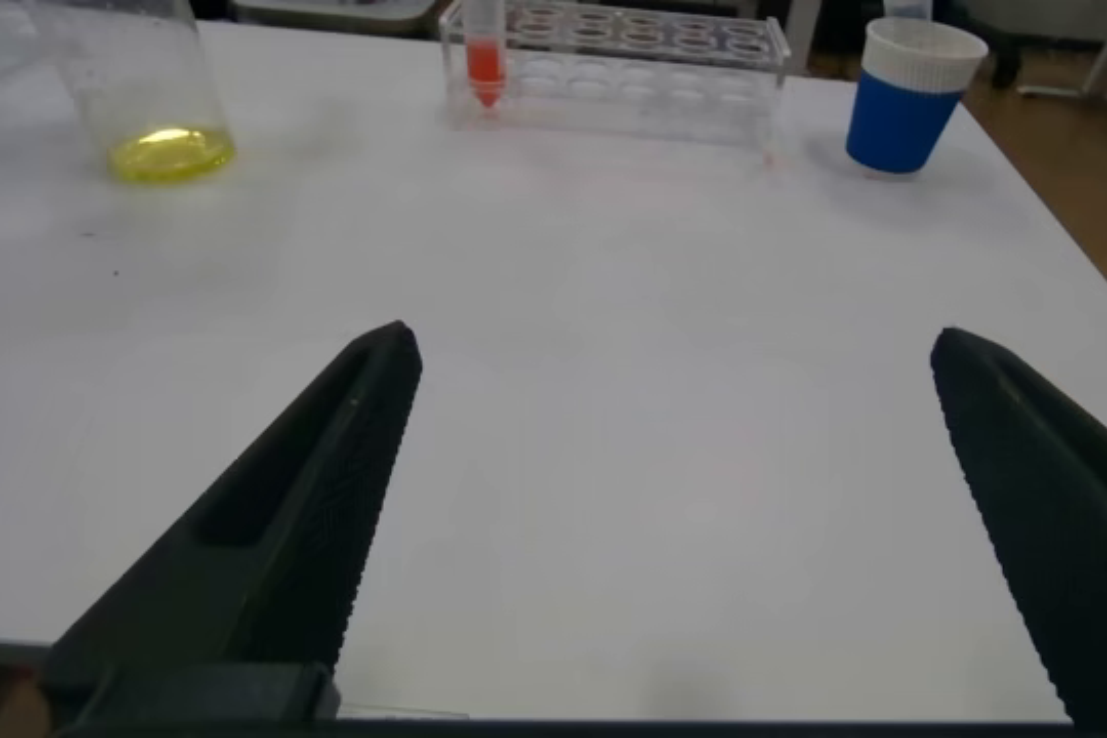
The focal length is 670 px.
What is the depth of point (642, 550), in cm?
25.2
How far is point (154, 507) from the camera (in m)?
0.25
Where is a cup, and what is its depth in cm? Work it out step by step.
Position in the image: (925, 54)
Edges: (858, 87), (953, 105)
Size in the image = √((953 - 858)² + (105 - 87)²) = 97 px
True size ≈ 6.3 cm
Depth = focal length × true size / size in the image = 670 × 6.3 / 97 = 43.5 cm
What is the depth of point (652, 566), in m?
0.25
